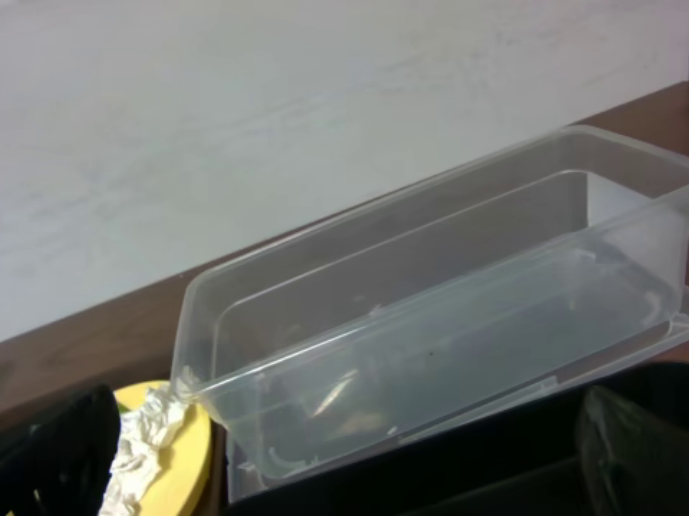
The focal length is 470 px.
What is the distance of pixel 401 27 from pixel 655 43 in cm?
33.8

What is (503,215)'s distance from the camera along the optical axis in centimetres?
37.7

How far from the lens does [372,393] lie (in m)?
0.281

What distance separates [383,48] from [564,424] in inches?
17.99

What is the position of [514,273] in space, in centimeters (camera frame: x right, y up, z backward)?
(9.2, -0.8, -25.2)

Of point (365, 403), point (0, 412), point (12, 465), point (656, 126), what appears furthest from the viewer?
point (656, 126)

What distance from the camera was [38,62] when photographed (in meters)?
0.497

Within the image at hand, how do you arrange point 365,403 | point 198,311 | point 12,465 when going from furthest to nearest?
point 198,311, point 365,403, point 12,465

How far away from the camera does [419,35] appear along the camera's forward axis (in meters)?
0.544

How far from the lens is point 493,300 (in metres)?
0.258

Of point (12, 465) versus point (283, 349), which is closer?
point (12, 465)

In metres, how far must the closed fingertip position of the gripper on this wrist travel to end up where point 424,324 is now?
0.167

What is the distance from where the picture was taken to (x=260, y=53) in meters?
0.526

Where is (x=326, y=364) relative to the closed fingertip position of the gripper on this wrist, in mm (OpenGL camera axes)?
(-9, -24, -161)

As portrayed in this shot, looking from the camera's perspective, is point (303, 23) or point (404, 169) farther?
point (404, 169)

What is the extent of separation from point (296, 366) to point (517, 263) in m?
0.130

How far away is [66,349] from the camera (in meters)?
0.548

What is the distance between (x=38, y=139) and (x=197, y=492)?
1.483 ft

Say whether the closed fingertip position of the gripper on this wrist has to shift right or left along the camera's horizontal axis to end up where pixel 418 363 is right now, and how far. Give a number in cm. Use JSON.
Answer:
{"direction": "right", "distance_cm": 4.4}

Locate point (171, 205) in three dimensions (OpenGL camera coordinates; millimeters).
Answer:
(-218, 66, -585)

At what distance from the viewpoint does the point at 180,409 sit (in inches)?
13.88

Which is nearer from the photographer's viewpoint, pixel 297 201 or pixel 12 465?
pixel 12 465

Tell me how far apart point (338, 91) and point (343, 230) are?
0.275 metres

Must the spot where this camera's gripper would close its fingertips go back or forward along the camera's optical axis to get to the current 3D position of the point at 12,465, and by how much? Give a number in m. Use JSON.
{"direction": "back", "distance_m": 0.027}

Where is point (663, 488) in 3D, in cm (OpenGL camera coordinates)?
(4.6, -3.3, -6.7)

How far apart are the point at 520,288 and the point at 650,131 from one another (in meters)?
0.413

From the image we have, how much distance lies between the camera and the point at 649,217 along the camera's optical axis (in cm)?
25.0
